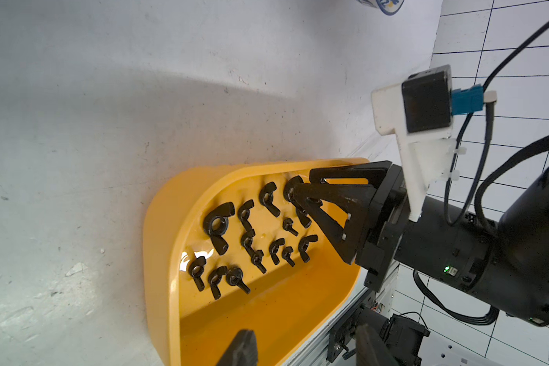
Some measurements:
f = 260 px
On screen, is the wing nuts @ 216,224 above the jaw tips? yes
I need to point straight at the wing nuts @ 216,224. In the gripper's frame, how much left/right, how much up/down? left 0.065 m / down 0.029 m
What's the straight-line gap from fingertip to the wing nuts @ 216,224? 0.133 m
